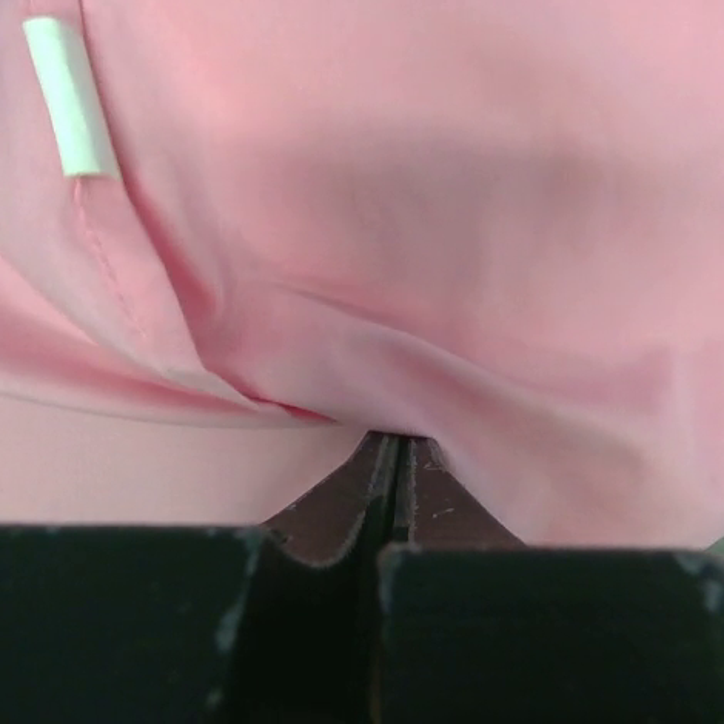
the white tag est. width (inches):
0.4
